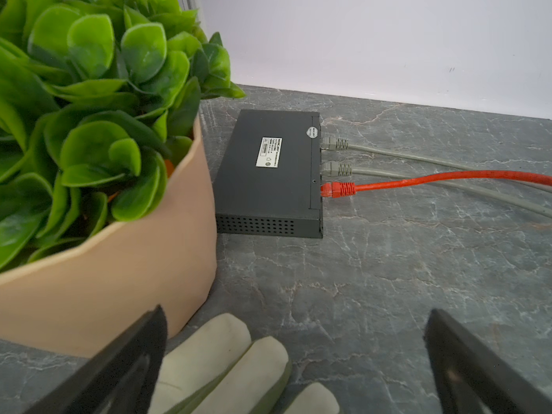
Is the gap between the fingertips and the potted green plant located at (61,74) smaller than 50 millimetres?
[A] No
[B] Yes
A
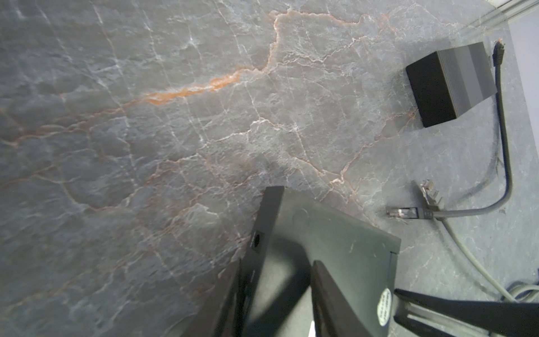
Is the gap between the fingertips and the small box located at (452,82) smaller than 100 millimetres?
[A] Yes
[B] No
B
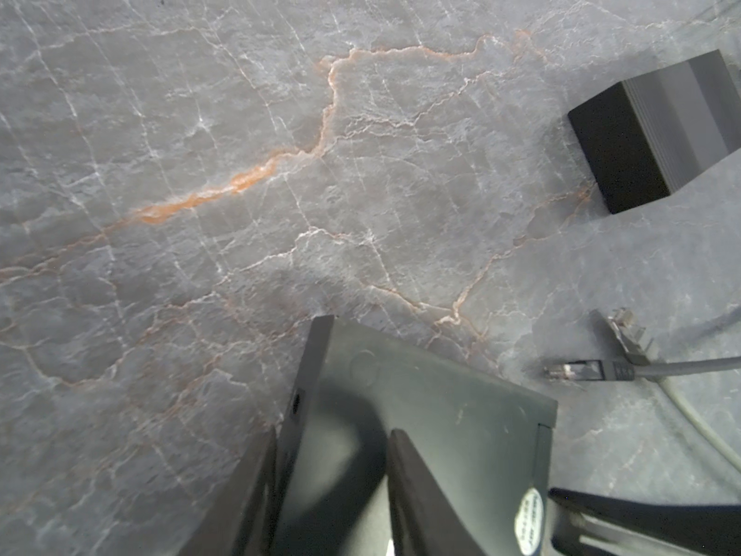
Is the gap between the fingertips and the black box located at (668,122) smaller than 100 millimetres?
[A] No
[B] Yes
A
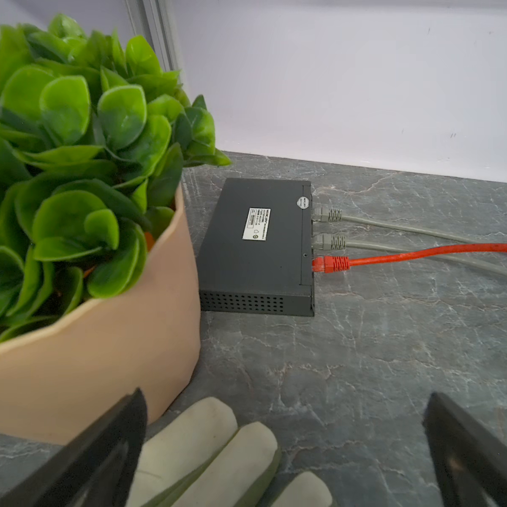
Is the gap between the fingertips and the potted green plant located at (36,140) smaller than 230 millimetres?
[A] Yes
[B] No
A
